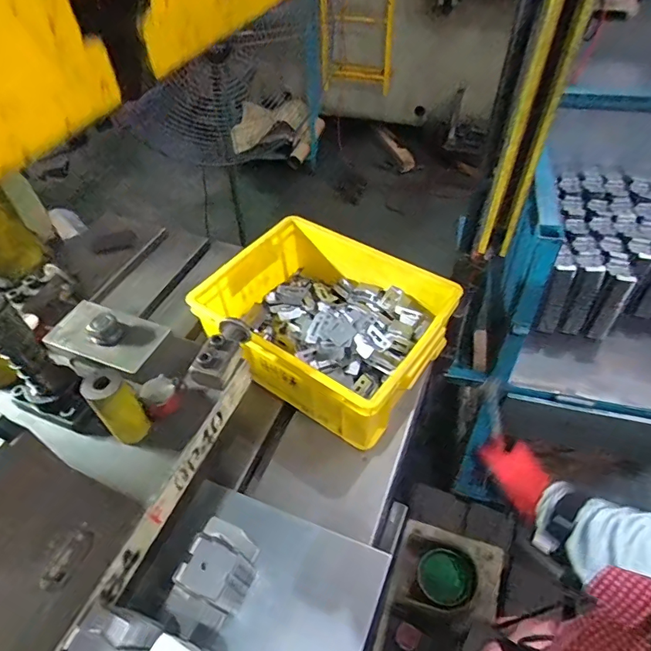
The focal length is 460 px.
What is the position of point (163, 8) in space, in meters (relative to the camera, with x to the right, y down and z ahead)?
(-0.067, -0.132, 0.190)

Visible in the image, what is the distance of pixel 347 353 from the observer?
638 millimetres

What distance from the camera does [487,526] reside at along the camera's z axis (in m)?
1.47

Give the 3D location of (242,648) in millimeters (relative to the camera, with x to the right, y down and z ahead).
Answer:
(-92, 357, 506)

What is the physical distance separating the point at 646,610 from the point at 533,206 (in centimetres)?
68.0

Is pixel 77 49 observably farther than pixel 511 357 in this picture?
No

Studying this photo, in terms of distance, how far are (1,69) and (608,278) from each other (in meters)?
1.16

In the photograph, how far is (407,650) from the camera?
599 millimetres

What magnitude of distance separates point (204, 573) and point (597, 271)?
3.269 feet

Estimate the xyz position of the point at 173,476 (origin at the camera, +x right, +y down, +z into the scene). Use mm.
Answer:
(-170, 168, 510)

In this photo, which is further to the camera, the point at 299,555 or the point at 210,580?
the point at 299,555

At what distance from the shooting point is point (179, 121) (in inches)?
71.52

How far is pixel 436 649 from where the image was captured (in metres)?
0.59

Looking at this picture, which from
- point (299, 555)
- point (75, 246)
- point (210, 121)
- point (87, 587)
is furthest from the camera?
point (210, 121)

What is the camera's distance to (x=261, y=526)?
22.88 inches

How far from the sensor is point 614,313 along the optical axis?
1.11m

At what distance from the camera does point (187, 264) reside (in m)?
0.88

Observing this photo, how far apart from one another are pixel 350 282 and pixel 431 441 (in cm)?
92.8

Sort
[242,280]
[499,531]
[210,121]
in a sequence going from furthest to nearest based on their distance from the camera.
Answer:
[210,121], [499,531], [242,280]

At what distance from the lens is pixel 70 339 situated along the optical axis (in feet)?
1.98

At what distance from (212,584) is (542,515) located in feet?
1.21

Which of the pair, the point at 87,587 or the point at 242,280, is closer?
the point at 87,587

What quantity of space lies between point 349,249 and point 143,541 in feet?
1.70
